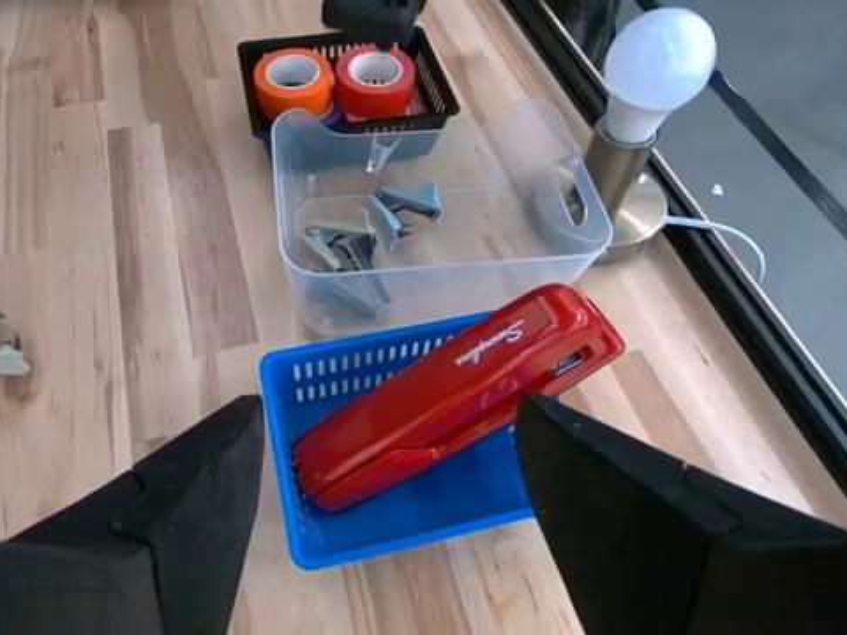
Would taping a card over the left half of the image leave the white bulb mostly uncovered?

yes

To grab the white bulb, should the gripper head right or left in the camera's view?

right

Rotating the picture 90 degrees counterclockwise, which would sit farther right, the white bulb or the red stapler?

the red stapler

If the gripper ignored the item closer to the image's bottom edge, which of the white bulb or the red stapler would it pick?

the white bulb

